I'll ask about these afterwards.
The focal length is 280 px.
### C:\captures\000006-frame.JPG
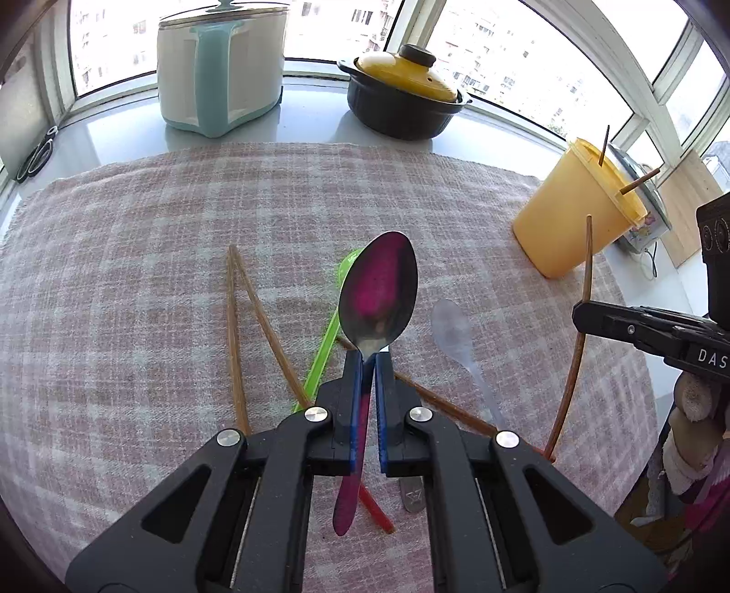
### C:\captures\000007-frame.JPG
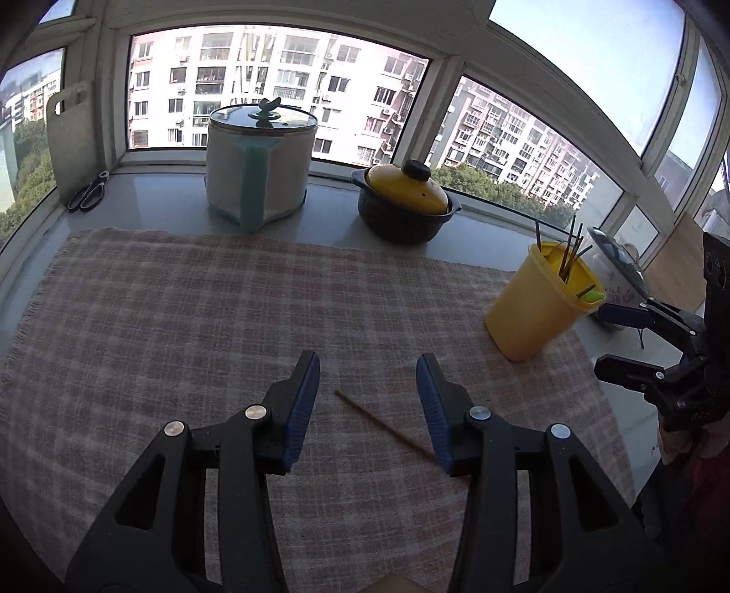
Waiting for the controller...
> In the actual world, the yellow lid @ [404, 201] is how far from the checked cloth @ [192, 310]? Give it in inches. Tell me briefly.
About 12.7 inches.
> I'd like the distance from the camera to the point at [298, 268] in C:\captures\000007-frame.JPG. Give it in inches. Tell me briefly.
Around 14.0 inches.
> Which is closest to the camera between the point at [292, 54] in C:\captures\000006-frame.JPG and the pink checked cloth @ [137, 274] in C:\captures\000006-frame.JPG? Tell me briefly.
The pink checked cloth @ [137, 274] in C:\captures\000006-frame.JPG, it seems.
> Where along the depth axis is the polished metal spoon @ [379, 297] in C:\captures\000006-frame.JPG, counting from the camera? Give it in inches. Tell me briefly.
4.6 inches, roughly.
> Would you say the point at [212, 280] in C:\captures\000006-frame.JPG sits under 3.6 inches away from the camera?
no
